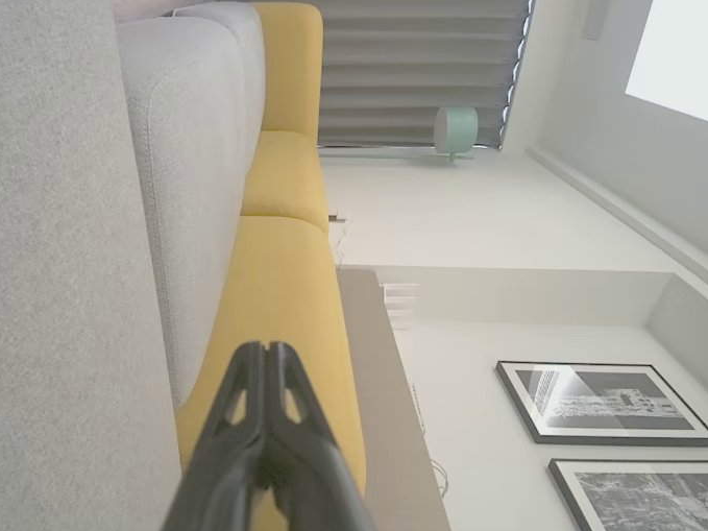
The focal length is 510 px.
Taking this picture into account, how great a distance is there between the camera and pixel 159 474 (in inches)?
16.29

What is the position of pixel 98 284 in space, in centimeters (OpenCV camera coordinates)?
(-14.8, 1.1, 27.7)

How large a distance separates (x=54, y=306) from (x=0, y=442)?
68 millimetres

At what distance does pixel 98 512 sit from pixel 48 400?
110mm

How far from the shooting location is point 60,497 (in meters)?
0.244

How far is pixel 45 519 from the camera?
0.229 metres

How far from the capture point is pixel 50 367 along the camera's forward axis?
227 millimetres

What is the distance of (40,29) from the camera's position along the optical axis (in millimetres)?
210

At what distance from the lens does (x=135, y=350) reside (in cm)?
34.3

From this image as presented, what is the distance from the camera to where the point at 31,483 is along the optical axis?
0.707 ft

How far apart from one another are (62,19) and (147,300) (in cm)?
20.2

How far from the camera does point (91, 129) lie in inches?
10.47

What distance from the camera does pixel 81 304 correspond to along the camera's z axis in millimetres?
258

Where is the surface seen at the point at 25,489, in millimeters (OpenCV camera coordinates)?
(-152, 105, 211)

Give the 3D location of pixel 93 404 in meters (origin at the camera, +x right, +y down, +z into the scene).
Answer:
(-0.152, 0.082, 0.277)
